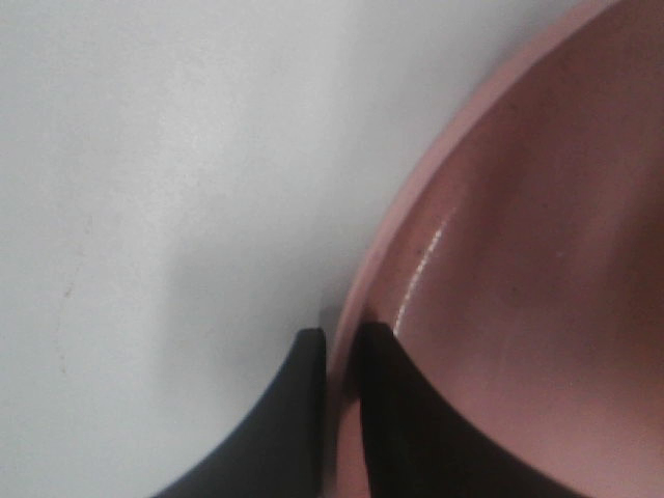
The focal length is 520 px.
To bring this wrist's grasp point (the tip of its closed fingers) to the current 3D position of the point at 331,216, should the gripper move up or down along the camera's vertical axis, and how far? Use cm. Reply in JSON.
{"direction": "up", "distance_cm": 3.4}

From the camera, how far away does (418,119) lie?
112 mm

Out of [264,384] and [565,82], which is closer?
[565,82]

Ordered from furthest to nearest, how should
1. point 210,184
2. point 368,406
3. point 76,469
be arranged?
point 76,469 > point 210,184 > point 368,406

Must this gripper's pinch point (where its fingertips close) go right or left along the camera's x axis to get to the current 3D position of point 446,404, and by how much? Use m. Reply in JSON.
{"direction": "right", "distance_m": 0.018}

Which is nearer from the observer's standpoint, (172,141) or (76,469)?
(172,141)

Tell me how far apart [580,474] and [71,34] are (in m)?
0.159

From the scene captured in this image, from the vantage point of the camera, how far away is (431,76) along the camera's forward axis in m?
0.110

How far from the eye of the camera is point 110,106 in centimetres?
11.4

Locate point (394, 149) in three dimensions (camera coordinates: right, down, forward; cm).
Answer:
(1.4, -1.8, 11.4)

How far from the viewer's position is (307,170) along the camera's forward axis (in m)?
0.116

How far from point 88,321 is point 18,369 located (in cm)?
2.4

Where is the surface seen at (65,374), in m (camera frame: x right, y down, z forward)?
(-0.067, 0.036, 0.132)

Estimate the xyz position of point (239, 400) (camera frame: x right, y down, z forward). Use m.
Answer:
(-0.023, 0.043, 0.132)

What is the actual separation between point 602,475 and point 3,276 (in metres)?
0.157

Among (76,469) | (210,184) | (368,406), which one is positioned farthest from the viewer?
(76,469)

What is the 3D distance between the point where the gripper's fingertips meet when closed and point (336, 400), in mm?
9

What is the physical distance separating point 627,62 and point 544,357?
0.224 ft

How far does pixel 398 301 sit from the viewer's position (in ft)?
0.403

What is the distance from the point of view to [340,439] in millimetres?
124

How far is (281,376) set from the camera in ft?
0.309

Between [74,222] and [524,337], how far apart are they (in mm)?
109

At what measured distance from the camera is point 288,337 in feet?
0.416

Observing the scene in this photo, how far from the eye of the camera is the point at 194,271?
0.123m

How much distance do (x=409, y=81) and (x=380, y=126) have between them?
0.011 meters

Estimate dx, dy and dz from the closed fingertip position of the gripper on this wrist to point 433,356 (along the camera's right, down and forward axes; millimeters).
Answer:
(24, -1, 6)
